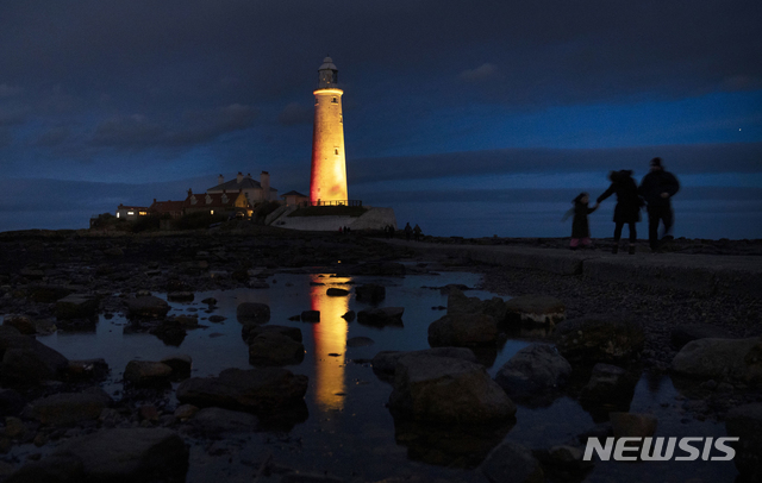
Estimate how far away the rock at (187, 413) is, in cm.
375.2
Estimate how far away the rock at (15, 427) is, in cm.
336.9
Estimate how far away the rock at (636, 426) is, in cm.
339.5
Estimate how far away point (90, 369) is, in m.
4.750
